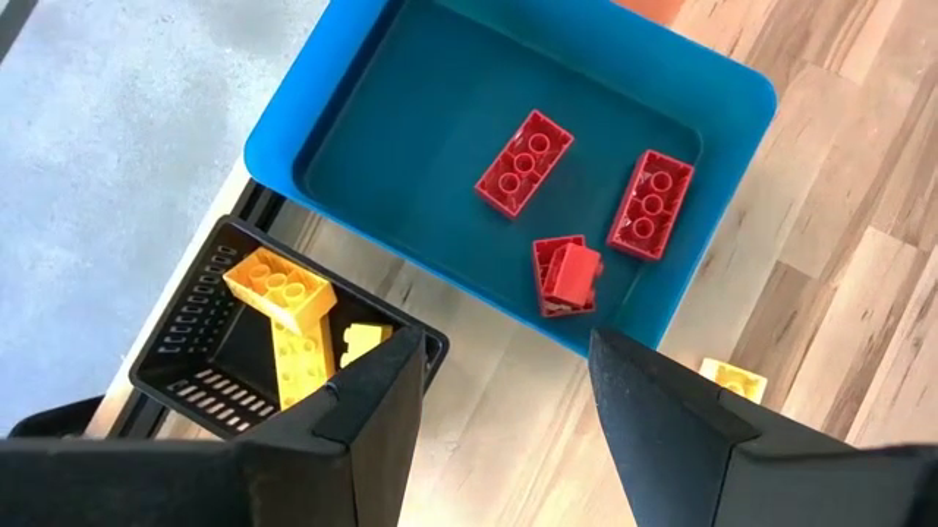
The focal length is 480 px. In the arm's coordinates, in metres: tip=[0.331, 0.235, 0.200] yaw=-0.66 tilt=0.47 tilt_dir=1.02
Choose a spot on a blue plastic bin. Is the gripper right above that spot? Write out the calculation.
Blue plastic bin: at (367, 119)
Going straight down, the gripper lands at: (506, 334)
Gap right in the image ≈ -0.097 m
Gap up in the image ≈ 0.150 m
Image right, in the arm's axes = (cos(yaw), sin(yaw)) = (cos(-0.66), sin(-0.66)) = (0.790, -0.613)
Image up, in the arm's axes = (-sin(yaw), cos(yaw)) = (0.613, 0.790)
Move = gap right × image right + gap up × image up = -0.097 × (0.790, -0.613) + 0.150 × (0.613, 0.790) = (0.015, 0.178) m
New position = tip + move = (0.331, 0.235) + (0.015, 0.178) = (0.346, 0.413) m
Distance to move = √(0.015² + 0.178²) = 0.179 m
Lined up (within 0.02 m)? 0.179 ≥ 0.02, so no
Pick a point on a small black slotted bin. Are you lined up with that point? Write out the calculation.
Small black slotted bin: at (233, 344)
Going straight down, the gripper lands at: (506, 334)
Gap right in the image ≈ -0.186 m
Gap up in the image ≈ -0.008 m
Image right, in the arm's axes = (cos(yaw), sin(yaw)) = (cos(-0.66), sin(-0.66)) = (0.790, -0.613)
Image up, in the arm's axes = (-sin(yaw), cos(yaw)) = (0.613, 0.790)
Move = gap right × image right + gap up × image up = -0.186 × (0.790, -0.613) + (-0.008) × (0.613, 0.790) = (-0.152, 0.108) m
New position = tip + move = (0.331, 0.235) + (-0.152, 0.108) = (0.179, 0.343) m
Distance to move = √((-0.152)² + 0.108²) = 0.186 m
Lined up (within 0.02 m)? 0.186 ≥ 0.02, so no
